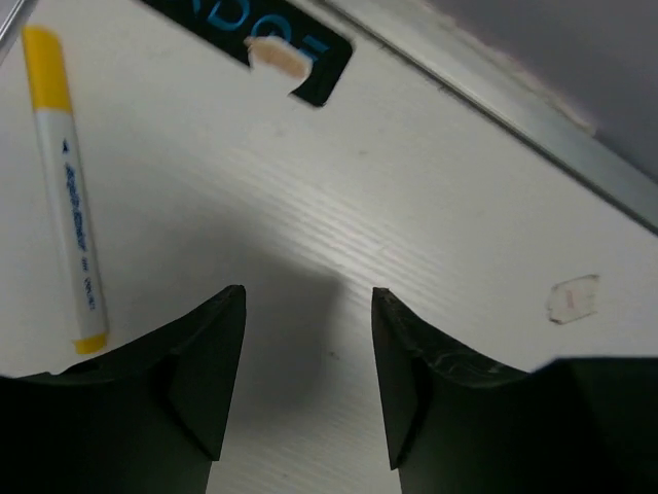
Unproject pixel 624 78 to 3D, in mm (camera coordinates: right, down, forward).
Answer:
(135, -76, 177)

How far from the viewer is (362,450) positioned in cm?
18.5

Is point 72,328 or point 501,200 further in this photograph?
point 501,200

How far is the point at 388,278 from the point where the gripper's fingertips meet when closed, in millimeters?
49

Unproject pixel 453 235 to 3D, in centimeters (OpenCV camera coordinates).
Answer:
(6.2, -0.7, 18.8)

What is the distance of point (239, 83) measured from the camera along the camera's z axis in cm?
16.9

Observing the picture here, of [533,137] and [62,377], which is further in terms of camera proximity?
[533,137]

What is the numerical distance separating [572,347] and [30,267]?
249 millimetres

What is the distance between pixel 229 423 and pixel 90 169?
12.0 centimetres

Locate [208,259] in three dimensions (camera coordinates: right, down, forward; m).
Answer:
(-0.047, 0.004, 0.169)

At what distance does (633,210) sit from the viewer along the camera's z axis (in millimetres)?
216

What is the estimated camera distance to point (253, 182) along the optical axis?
171 millimetres

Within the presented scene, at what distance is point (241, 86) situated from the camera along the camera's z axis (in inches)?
6.66

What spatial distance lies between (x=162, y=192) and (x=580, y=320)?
20.8cm

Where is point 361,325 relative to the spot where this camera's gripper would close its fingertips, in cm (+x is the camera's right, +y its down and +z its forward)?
(2.3, 1.7, 3.3)

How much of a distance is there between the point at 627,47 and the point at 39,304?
258 millimetres

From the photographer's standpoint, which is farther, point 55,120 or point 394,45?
point 394,45

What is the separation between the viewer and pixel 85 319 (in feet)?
0.515

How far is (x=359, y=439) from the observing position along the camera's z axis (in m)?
0.184

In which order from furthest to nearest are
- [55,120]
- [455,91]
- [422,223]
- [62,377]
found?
[455,91], [422,223], [55,120], [62,377]

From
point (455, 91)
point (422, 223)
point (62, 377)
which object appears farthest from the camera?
point (455, 91)

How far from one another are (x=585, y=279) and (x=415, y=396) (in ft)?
0.567

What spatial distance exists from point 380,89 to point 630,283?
163 millimetres

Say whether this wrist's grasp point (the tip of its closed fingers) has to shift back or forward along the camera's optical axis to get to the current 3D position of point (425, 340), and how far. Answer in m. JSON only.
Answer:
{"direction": "back", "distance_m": 0.057}

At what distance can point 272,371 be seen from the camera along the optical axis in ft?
0.577

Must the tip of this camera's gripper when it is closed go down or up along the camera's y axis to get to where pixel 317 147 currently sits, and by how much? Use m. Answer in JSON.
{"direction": "up", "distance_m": 0.062}

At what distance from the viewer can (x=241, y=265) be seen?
17.2 cm
